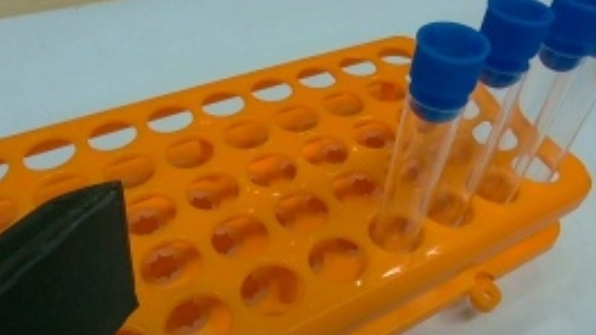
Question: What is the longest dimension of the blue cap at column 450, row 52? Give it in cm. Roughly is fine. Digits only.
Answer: 2

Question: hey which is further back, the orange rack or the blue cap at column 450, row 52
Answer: orange rack

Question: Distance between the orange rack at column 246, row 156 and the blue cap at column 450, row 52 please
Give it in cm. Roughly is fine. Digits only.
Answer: 9

